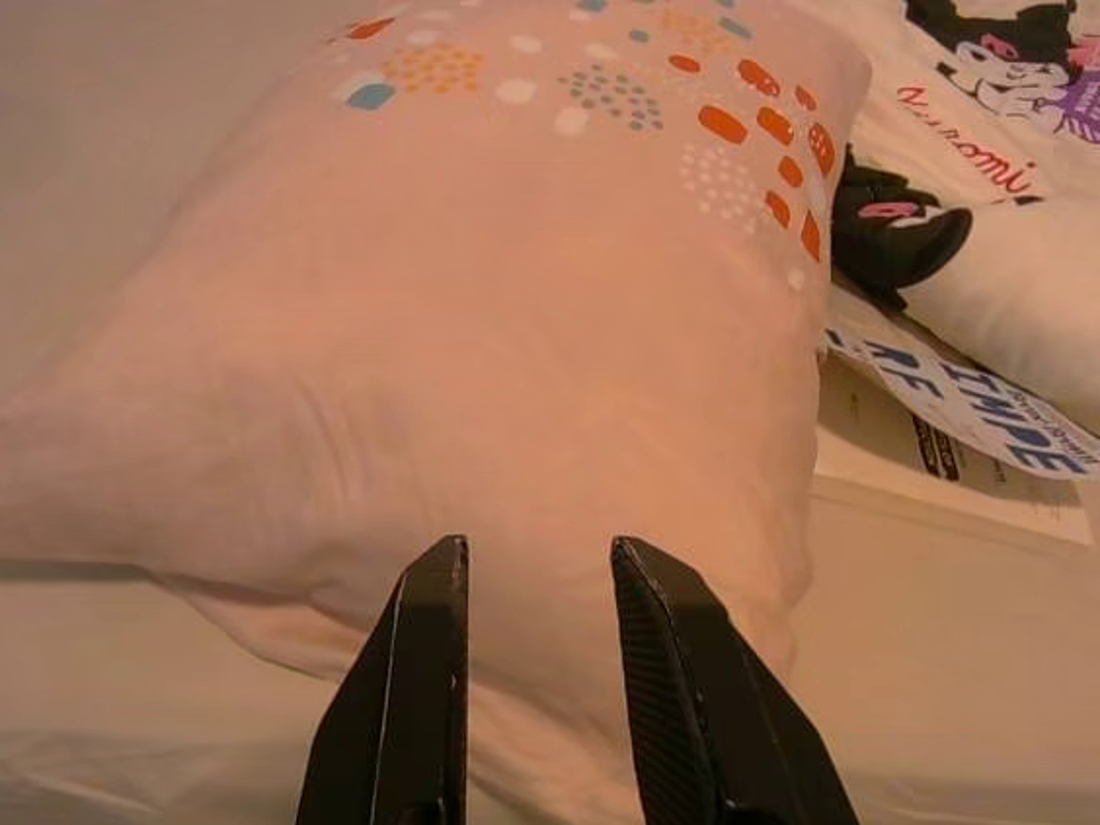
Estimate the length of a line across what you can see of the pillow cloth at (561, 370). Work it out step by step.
Real span ≈ 32.4 cm
Opposite edges: (187, 202), (808, 481)
Span in the image = √((808 - 187)² + (481 - 202)²) = 681 px
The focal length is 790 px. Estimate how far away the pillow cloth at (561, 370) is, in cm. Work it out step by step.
Depth = focal length × real span / span in the image = 790 × 32.4 / 681 = 37.6 cm
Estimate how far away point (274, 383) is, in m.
0.323
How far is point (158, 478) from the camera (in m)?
0.335
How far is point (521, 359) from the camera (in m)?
0.331
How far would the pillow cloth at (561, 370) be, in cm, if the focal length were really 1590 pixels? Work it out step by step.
Depth = focal length × real span / span in the image = 1590 × 32.4 / 681 = 75.6 cm
